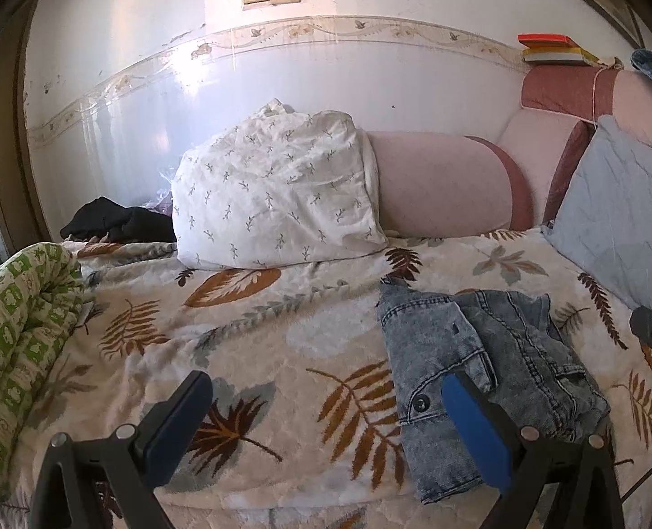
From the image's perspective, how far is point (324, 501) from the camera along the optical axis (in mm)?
148

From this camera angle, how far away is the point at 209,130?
28.13 inches

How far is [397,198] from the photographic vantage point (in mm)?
536

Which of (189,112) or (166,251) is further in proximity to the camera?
(189,112)

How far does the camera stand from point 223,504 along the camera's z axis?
0.462 feet

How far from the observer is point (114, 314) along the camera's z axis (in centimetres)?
36.3

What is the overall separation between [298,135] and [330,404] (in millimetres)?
474

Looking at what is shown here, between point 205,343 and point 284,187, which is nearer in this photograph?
point 205,343

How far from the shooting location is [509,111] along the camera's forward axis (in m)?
0.689

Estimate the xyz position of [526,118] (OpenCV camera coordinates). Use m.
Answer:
(0.631, -0.488, 0.622)

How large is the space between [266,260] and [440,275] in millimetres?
281

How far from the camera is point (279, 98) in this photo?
0.688 m

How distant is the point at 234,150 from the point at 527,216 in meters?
0.696

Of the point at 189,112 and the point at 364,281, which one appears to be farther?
the point at 189,112

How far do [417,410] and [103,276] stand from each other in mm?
594

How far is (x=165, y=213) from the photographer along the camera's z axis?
54.9 centimetres

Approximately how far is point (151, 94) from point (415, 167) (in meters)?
0.816

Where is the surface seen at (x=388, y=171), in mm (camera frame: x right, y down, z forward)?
(127, -191, 533)

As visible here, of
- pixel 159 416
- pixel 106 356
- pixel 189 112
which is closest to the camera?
pixel 159 416

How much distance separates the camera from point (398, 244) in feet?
1.711

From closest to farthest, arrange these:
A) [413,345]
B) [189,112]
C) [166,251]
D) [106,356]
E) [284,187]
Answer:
1. [413,345]
2. [106,356]
3. [284,187]
4. [166,251]
5. [189,112]

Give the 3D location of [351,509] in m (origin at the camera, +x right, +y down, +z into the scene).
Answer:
(0.019, 0.177, 0.142)

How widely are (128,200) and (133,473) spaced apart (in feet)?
3.387
